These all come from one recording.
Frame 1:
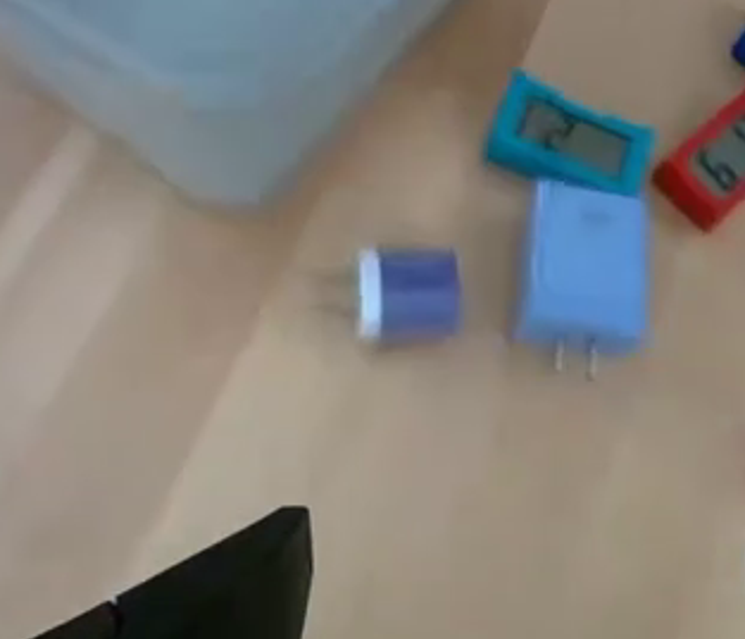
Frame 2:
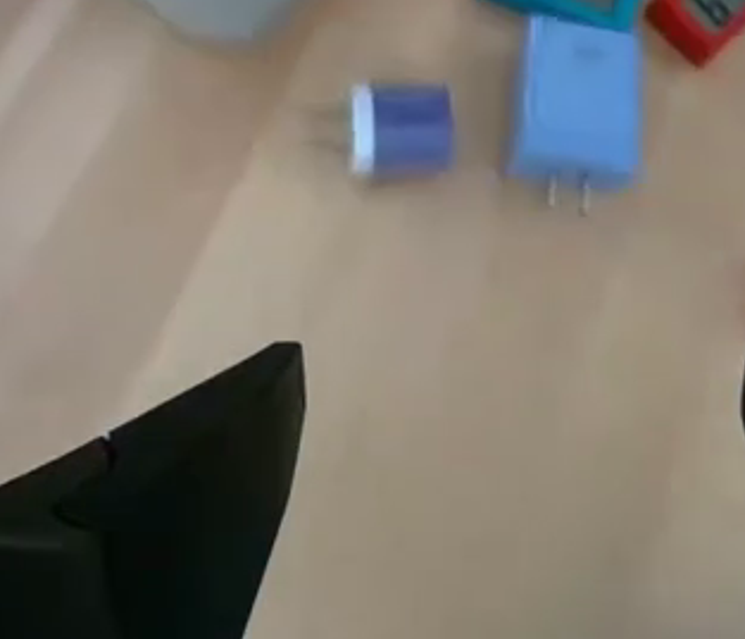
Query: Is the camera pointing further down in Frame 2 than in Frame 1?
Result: yes
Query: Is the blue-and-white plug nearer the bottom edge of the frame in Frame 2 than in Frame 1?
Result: no
